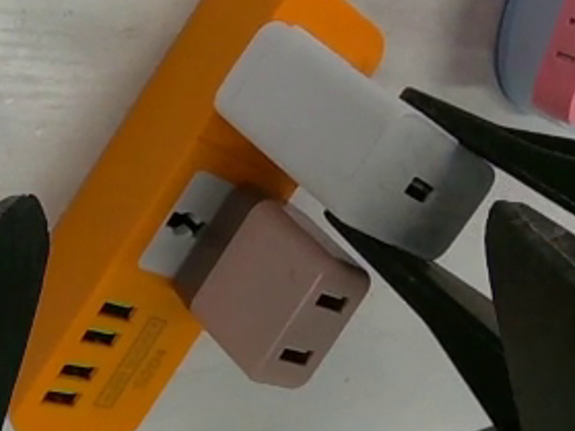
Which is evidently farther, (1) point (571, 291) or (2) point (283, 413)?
(2) point (283, 413)

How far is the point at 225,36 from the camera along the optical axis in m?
0.22

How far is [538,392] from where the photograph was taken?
0.399 ft

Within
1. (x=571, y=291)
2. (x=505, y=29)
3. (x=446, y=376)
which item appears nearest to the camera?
(x=571, y=291)

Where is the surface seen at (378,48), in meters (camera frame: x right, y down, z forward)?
(0.028, -0.051, 0.245)

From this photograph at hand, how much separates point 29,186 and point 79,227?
1.9 cm

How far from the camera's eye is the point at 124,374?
25.5 centimetres

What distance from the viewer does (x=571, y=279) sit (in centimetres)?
10.5

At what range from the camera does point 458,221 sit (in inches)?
8.59

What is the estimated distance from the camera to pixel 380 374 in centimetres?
41.4

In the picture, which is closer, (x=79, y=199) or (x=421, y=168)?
(x=421, y=168)

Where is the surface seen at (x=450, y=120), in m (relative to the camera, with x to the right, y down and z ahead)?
(0.041, -0.024, 0.204)

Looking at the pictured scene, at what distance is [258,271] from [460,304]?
57mm

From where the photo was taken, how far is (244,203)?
237mm

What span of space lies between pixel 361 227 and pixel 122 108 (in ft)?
0.29

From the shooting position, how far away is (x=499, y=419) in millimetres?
190

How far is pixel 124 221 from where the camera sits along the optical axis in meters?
0.23

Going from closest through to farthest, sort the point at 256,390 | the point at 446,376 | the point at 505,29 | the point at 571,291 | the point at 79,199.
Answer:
the point at 571,291 → the point at 79,199 → the point at 505,29 → the point at 256,390 → the point at 446,376

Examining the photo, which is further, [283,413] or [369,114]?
[283,413]

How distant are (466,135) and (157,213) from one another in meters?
0.09

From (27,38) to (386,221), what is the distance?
0.349 feet

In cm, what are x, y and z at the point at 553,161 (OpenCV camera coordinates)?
(6.3, -1.3, 19.0)
